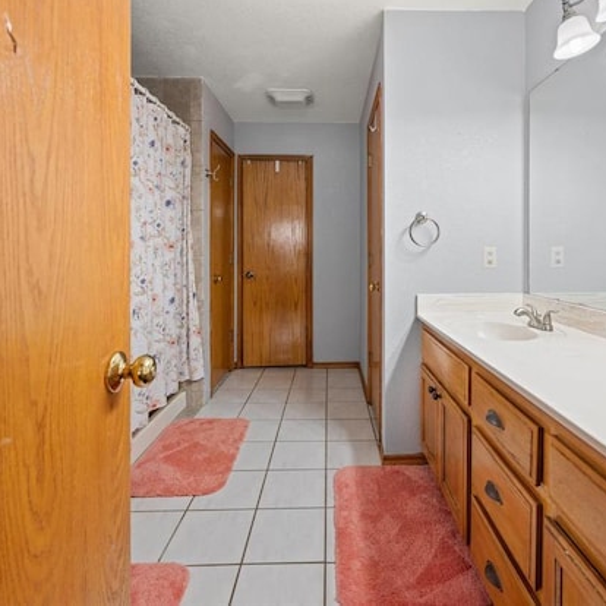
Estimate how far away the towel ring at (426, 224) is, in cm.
216.0
